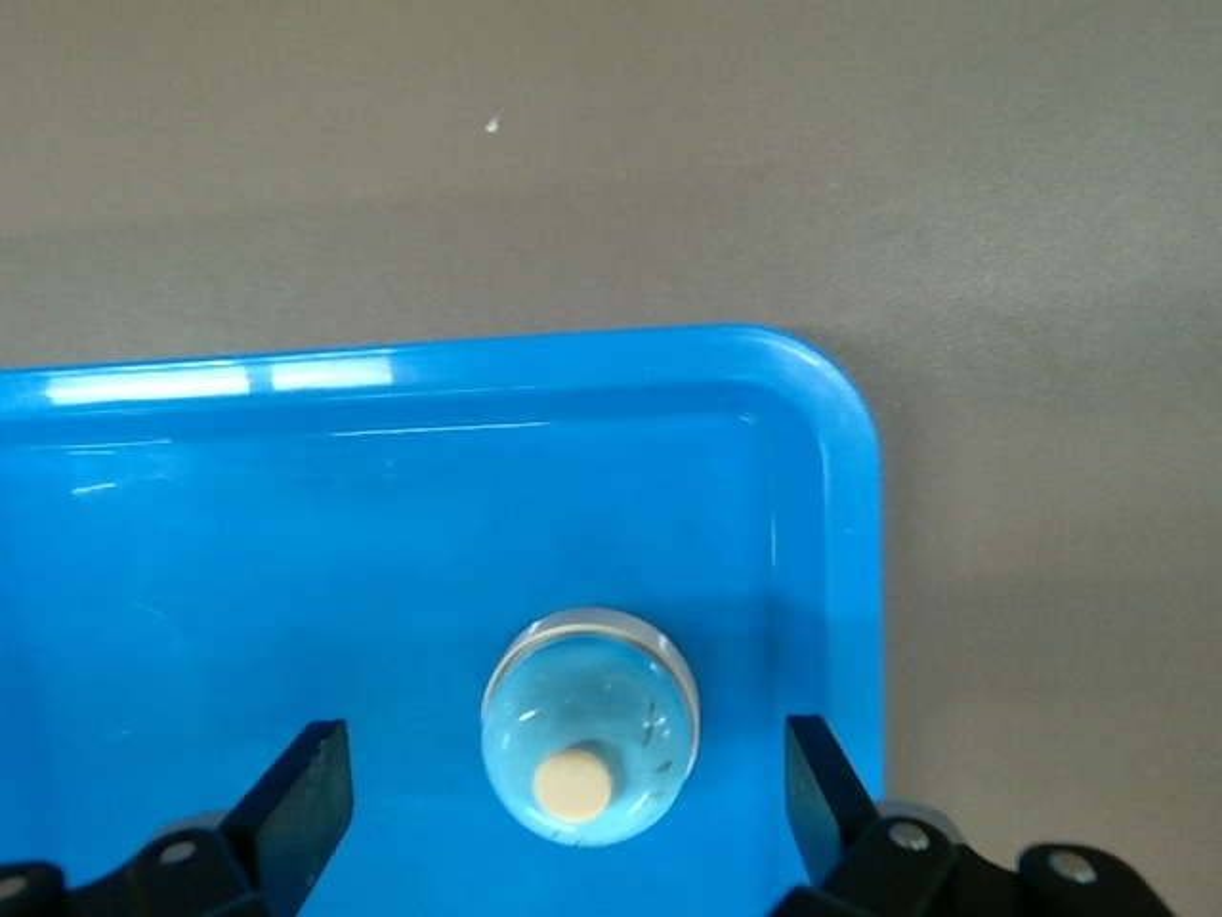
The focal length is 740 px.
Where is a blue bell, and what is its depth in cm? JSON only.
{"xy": [589, 723], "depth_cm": 18.9}
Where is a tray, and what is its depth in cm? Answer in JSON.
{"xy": [841, 497], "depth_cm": 18.2}
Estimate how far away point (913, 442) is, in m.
0.209
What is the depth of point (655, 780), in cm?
19.2
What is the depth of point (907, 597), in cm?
21.5
